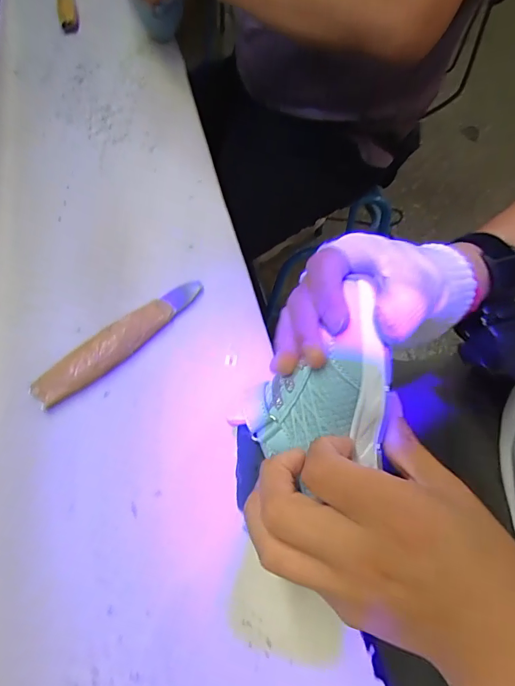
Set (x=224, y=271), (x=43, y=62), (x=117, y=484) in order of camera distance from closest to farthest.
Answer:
(x=117, y=484), (x=224, y=271), (x=43, y=62)

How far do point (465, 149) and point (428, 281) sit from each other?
5.918ft

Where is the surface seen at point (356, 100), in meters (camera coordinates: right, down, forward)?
(0.152, -0.374, 0.619)

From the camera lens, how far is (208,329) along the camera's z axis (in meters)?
0.366

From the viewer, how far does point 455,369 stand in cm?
46.2

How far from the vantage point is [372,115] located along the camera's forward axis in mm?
638

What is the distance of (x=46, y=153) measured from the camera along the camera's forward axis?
1.481 feet

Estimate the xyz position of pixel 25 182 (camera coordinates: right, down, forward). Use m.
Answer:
(-0.255, -0.176, 0.428)

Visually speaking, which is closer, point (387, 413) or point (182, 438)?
point (387, 413)

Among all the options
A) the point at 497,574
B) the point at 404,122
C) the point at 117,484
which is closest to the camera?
the point at 497,574

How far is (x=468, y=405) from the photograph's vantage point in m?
0.435

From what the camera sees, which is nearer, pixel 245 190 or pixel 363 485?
pixel 363 485

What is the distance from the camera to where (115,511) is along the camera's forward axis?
291 millimetres

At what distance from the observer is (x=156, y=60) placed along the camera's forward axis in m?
0.566

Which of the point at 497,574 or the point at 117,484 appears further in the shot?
the point at 117,484

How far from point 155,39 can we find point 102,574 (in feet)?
2.257

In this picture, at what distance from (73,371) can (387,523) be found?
0.825 ft

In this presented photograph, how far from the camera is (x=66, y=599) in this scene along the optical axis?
0.862ft

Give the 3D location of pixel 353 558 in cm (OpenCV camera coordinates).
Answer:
(4.4, 9.9, 19.3)

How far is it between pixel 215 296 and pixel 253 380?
0.094 meters

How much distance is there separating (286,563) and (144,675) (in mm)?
133

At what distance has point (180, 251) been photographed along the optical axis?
39.9cm

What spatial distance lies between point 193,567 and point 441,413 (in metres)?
0.296
